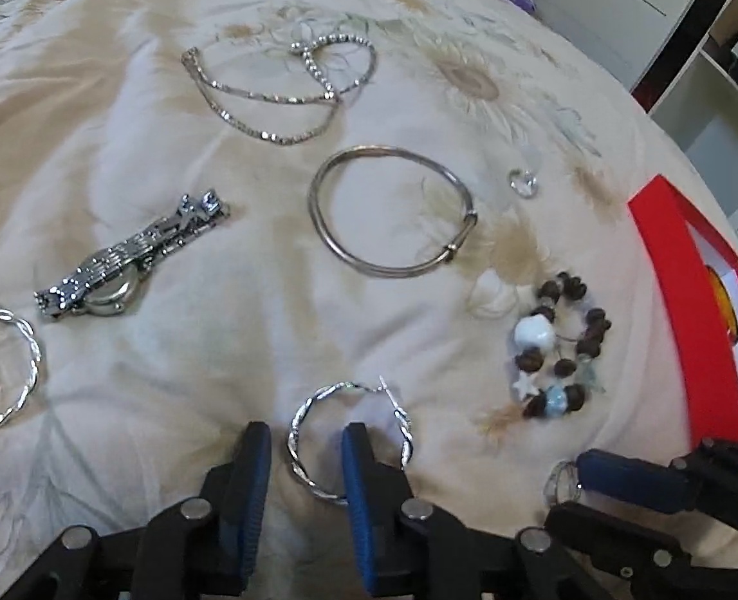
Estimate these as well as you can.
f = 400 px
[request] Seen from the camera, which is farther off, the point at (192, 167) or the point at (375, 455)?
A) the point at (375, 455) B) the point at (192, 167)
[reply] B)
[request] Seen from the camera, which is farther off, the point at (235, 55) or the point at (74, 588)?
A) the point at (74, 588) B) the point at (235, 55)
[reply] B)
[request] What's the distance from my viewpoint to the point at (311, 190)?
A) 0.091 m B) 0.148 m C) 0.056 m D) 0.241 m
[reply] B)
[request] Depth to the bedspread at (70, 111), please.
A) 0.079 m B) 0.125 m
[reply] B)
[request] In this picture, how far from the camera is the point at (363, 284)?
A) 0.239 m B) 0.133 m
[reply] B)
